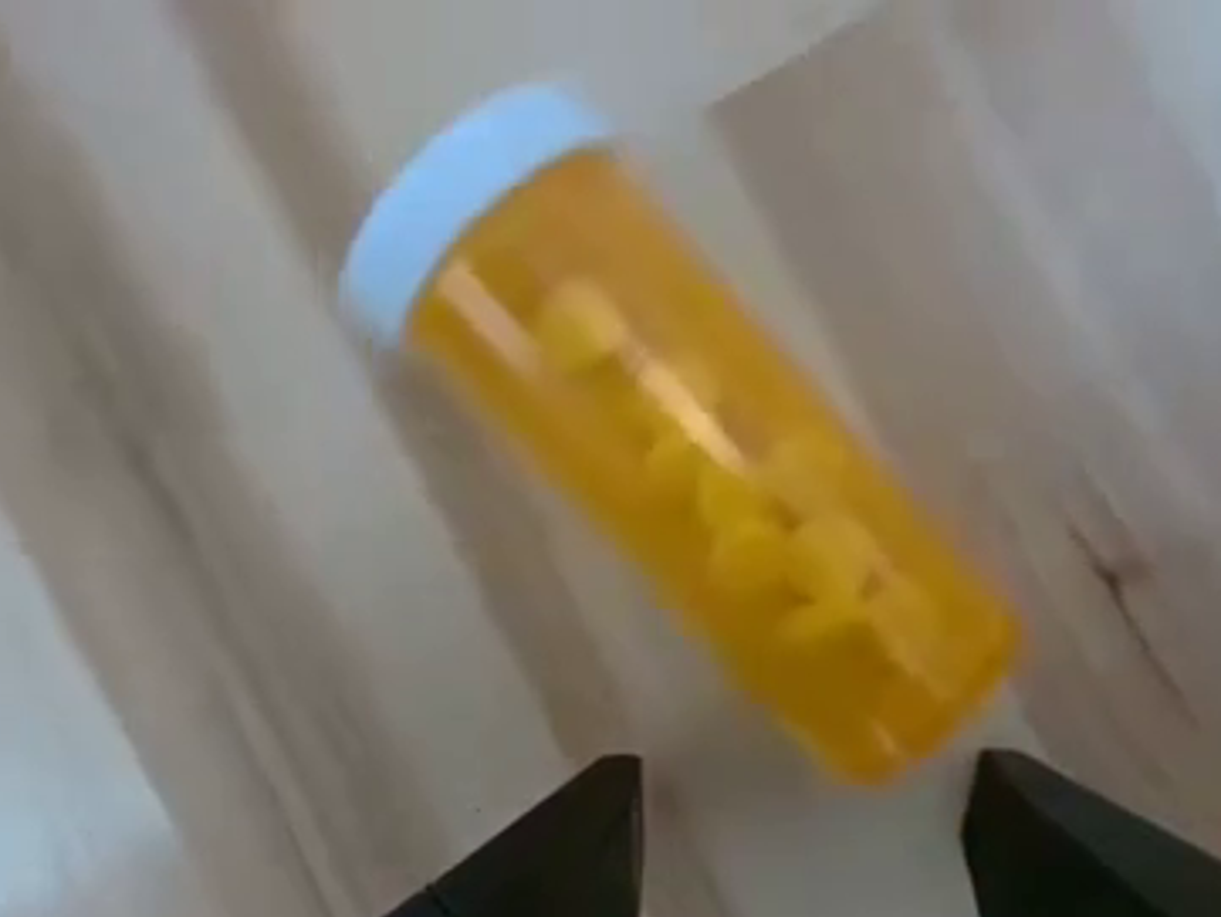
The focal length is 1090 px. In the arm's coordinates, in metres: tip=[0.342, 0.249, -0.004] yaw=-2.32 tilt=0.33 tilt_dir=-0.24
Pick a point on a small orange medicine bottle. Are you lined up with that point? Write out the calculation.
Small orange medicine bottle: at (769, 570)
Where the gripper would land: (817, 797)
Offset right in the image ≈ -0.003 m
Offset up in the image ≈ 0.023 m
Image right, in the arm's axes = (cos(yaw), sin(yaw)) = (cos(-2.32), sin(-2.32)) = (-0.681, -0.732)
Image up, in the arm's axes = (-sin(yaw), cos(yaw)) = (0.732, -0.681)
Move = offset right × image right + offset up × image up = -0.003 × (-0.681, -0.732) + 0.023 × (0.732, -0.681) = (0.019, -0.013) m
Target = tip + move = (0.342, 0.249) + (0.019, -0.013) = (0.361, 0.236) m
Length of the move = √(0.019² + (-0.013)²) = 0.023 m
Lined up (within 0.02 m)? 0.023 ≥ 0.02, so no
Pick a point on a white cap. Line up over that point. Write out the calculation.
White cap: at (536, 123)
Where the gripper would land: (817, 797)
Offset right in the image ≈ -0.026 m
Offset up in the image ≈ 0.065 m
Image right, in the arm's axes = (cos(yaw), sin(yaw)) = (cos(-2.32), sin(-2.32)) = (-0.681, -0.732)
Image up, in the arm's axes = (-sin(yaw), cos(yaw)) = (0.732, -0.681)
Move = offset right × image right + offset up × image up = -0.026 × (-0.681, -0.732) + 0.065 × (0.732, -0.681) = (0.065, -0.025) m
Target = tip + move = (0.342, 0.249) + (0.065, -0.025) = (0.407, 0.224) m
Length of the move = √(0.065² + (-0.025)²) = 0.070 m
Lined up to begin with (within 0.02 m)? 0.070 ≥ 0.02, so no
